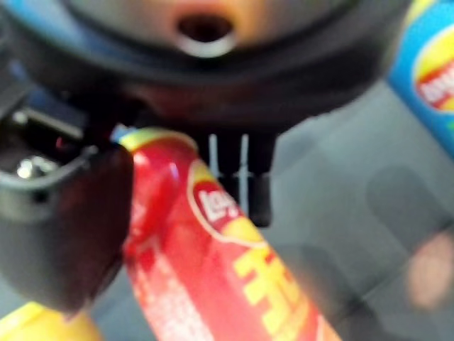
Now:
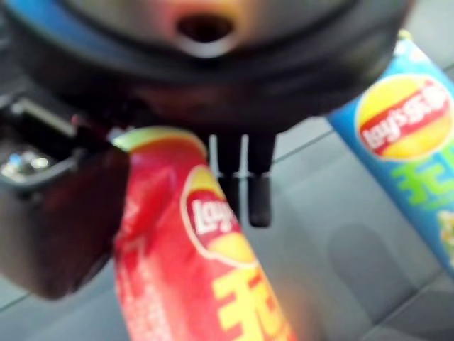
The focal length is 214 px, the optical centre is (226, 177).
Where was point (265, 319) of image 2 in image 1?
moved
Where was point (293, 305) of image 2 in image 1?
[339, 244]
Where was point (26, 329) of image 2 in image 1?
[116, 290]
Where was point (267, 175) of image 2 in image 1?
on the gripper
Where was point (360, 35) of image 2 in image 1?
on the gripper
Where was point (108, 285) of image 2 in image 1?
hidden
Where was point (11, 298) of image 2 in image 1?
hidden
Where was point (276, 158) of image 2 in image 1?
hidden
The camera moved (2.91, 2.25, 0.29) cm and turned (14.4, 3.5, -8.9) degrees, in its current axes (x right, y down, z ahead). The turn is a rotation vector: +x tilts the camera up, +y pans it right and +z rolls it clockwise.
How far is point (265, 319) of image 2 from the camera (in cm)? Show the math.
Match in image 1: it moved, so can't triangulate
Depth by eye ≈ 7.3 cm
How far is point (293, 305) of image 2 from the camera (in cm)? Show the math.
Match in image 1: (339, 244)
Lens distortion: small
With the camera's turn undone = (339, 244) rotated by (-14.4, -3.5, 8.9) degrees = (319, 325)
Disparity in x = 319 - 293 = 26 px
Pixels from centre = 319 - 226 = 93 px
Depth = (focal length × move right - pixels from centre × move ahead) / disparity = (214 × 2.91 - 93 × 0.29) / 26 = (622.74 - 26.97) / 26 = 595.77 / 26 = 22.9 cm
